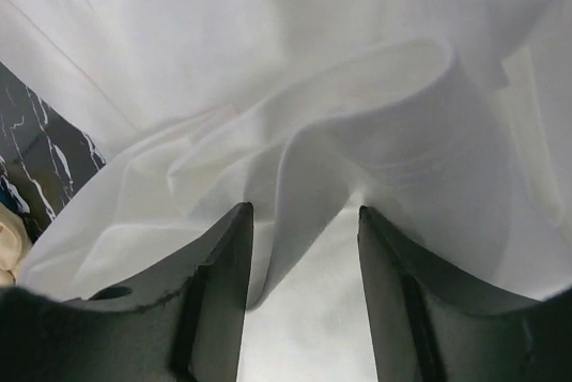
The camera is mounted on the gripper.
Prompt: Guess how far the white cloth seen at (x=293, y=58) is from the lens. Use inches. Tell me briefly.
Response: Somewhere near 5.6 in.

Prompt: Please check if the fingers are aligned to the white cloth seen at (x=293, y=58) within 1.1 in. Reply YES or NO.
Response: NO

